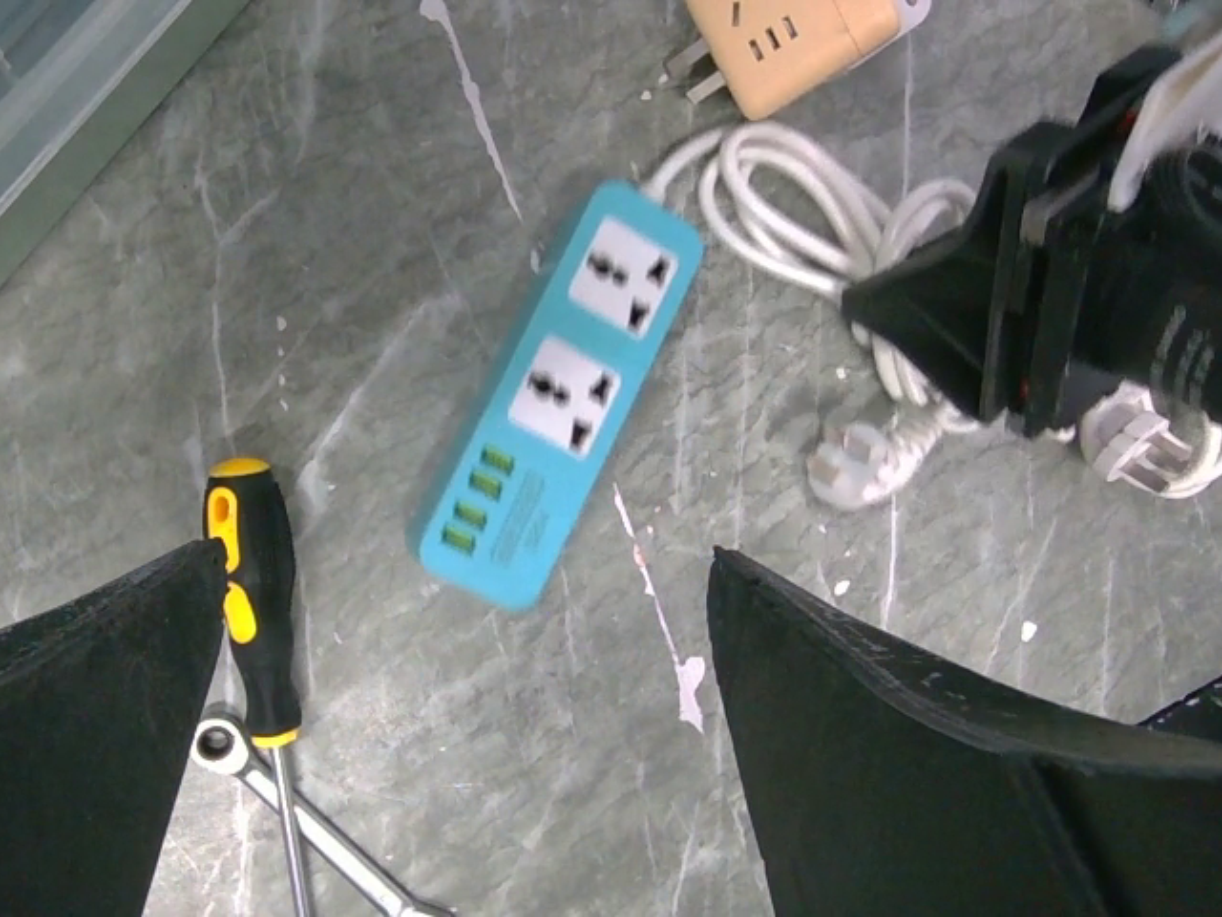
Prompt: Suppose a detector swapped the horizontal pixel positions of the plug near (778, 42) and the blue power strip, with x growing rightward. Would the x-value it gives the blue power strip be too small or too large?
[1] too small
[2] too large
Response: 2

Prompt: Suppose the blue power strip is moved to where the plug now sits. Which way does it go in the image, left or right?
[1] right
[2] left
Response: 1

Prompt: If fog creeps into the image from the top edge, which of the plug or the blue power strip is swallowed first?
[1] the blue power strip
[2] the plug
Response: 2

Prompt: If you swept your eyes down from the top edge of the picture, which of the plug or the blue power strip would you come to first?
[1] the blue power strip
[2] the plug
Response: 2

